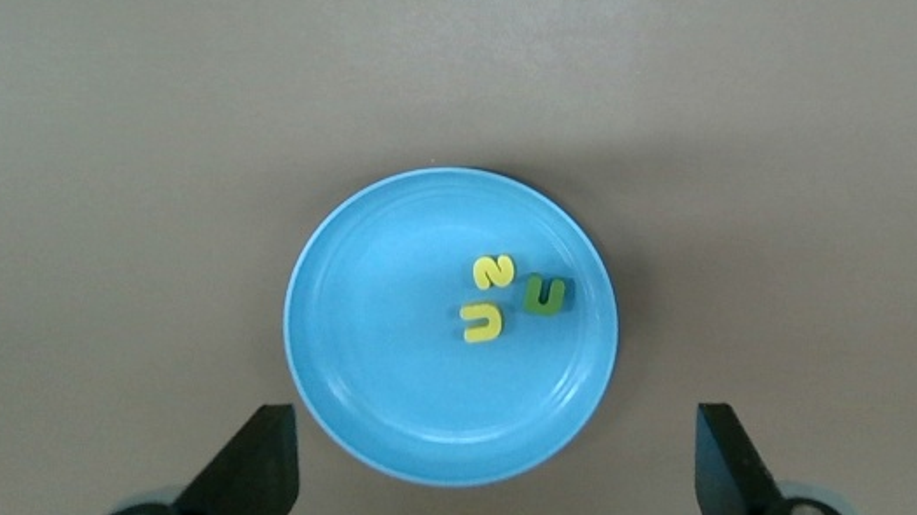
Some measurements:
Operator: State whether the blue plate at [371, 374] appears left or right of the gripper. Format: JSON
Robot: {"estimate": "left"}
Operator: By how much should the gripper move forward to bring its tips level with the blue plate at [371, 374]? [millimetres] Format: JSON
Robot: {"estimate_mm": 250}
